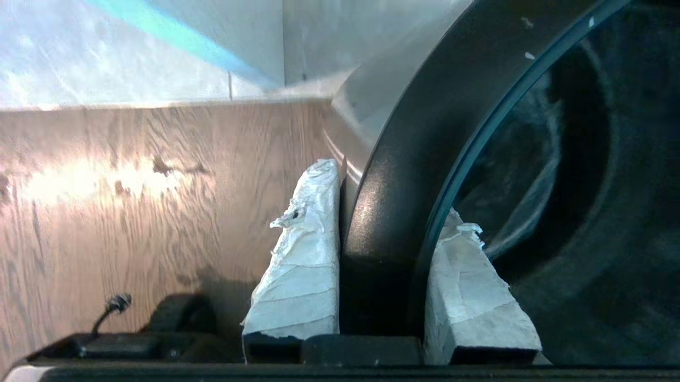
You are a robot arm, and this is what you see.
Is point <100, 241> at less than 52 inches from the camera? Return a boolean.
True
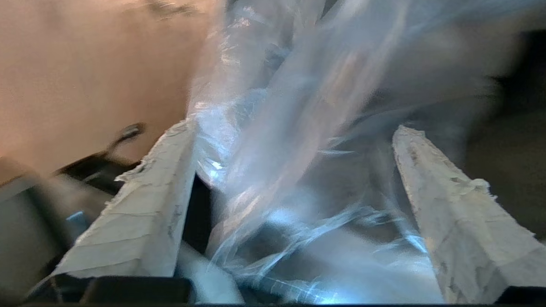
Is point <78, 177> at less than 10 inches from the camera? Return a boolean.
False
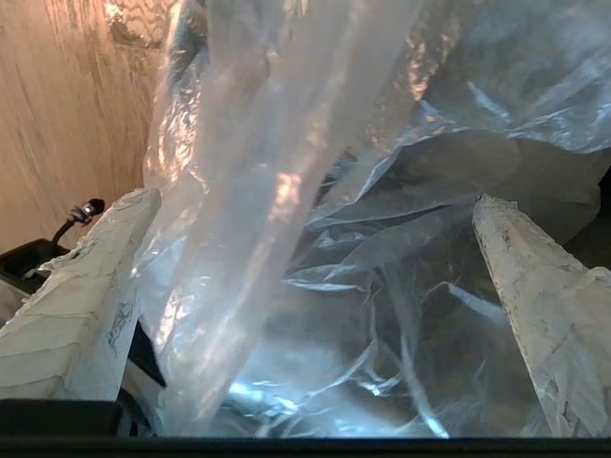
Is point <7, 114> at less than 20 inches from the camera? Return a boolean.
False
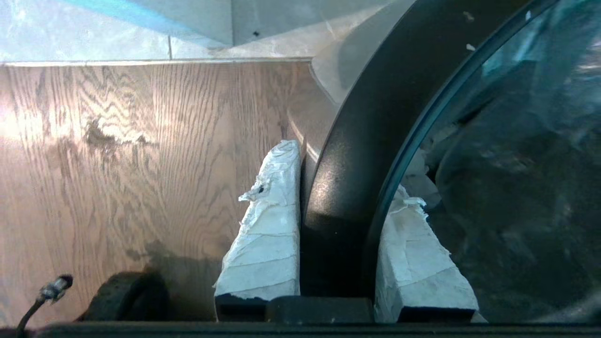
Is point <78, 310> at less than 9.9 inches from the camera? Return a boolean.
False
